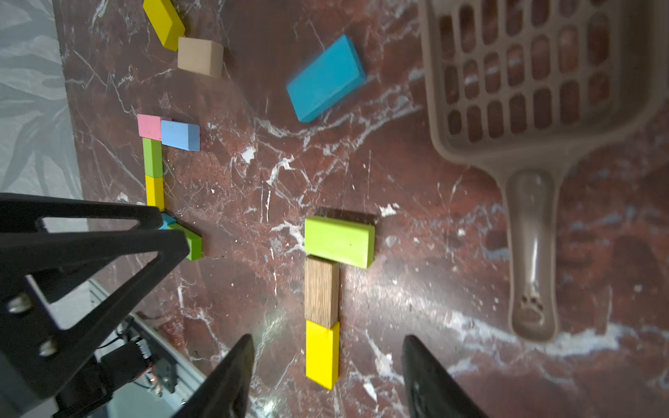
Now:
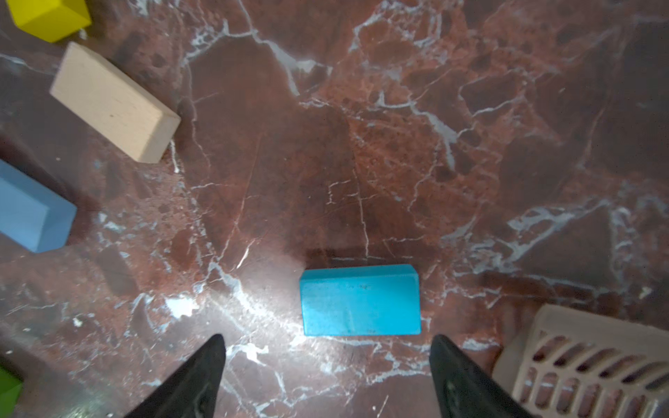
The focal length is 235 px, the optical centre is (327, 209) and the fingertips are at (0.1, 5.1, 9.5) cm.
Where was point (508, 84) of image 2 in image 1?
out of view
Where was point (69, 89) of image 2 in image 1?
[182, 59]
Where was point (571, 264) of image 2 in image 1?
out of view
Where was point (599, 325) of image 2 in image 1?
out of view
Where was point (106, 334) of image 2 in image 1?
[224, 191]
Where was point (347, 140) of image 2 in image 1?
out of view
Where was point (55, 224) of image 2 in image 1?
[193, 140]
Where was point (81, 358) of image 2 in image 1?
[218, 211]
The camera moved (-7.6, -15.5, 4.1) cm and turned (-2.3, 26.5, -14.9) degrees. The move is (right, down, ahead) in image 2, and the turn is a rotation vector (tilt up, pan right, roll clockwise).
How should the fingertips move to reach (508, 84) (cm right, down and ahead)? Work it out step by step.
Same point in image 1: out of view, so can't triangulate
Estimated depth ≈ 11.3 cm
Right of the camera ≈ 8.7 cm
Down from the camera ≈ -5.6 cm
From the fingertips = (right, down, depth) − fingertips = (8.7, -5.6, 11.3) − (0.1, 5.1, 9.5) = (8.6, -10.7, 1.8) cm
Would the fingertips close on that exact spot? no
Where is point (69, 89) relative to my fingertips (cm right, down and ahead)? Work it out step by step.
Same point in image 1: (182, 59)
Lens distortion: small
With the camera's turn undone = (182, 59) rotated by (2.3, -26.5, 14.9) degrees = (28, -111)
Shift in y = -111 − 89 = -200 px
Pixels from centre = -111 − 209 = -320 px
Depth = (focal length × move down − pixels from centre × move ahead) ÷ shift = (235 × (-15.5) − (-320) × 4.1) ÷ (-200) = (-3642.5 − (-1312)) ÷ (-200) = -2330.5 ÷ (-200) = 11.7 cm
Right of the camera ≈ -12.9 cm
Down from the camera ≈ -5.6 cm
From the fingertips = (right, down, depth) − fingertips = (-12.9, -5.6, 11.7) − (0.1, 5.1, 9.5) = (-13.0, -10.7, 2.2) cm
Would the fingertips close on that exact spot? no
